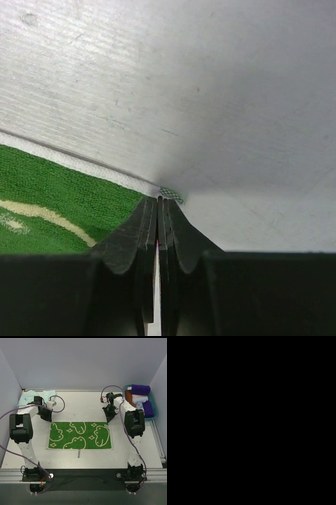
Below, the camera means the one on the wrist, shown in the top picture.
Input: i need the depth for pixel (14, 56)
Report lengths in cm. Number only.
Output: 11
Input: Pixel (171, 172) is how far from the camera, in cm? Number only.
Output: 15
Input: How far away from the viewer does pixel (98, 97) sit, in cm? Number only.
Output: 12
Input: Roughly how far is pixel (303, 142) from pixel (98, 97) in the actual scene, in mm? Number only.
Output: 90
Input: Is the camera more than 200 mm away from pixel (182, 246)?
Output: nope
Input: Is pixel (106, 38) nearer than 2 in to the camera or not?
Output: nope
